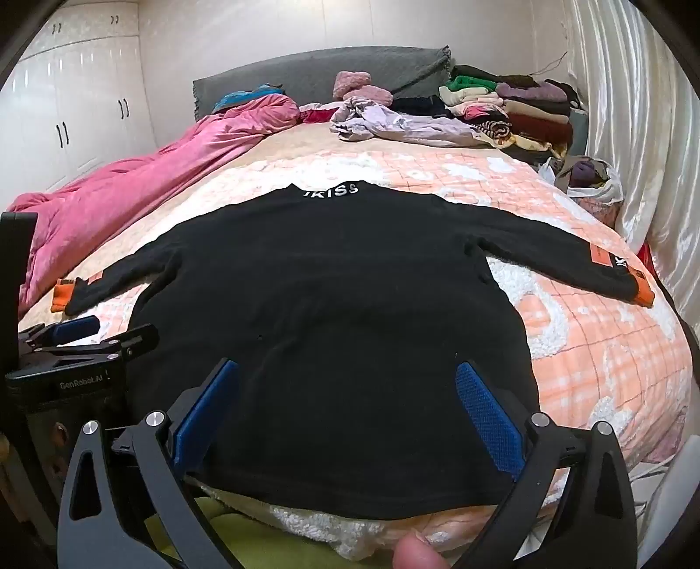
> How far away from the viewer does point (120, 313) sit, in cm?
26.9
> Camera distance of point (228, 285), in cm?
28.0
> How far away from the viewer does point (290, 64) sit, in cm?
153.5
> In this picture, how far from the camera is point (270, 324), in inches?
9.3
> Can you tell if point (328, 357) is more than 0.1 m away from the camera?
yes
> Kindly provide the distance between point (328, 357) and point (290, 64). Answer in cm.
228.8
